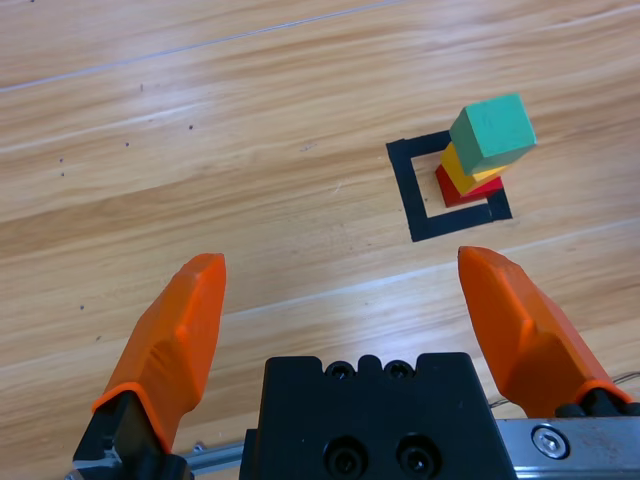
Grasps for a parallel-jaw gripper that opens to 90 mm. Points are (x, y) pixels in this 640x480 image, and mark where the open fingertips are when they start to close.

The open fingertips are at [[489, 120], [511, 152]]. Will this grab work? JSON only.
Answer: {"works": false, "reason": "too_narrow"}

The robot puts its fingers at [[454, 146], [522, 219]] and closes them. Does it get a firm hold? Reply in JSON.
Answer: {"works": false, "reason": "finger_hits_object"}

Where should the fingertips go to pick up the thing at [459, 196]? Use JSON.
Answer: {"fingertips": [[452, 106], [522, 174]]}

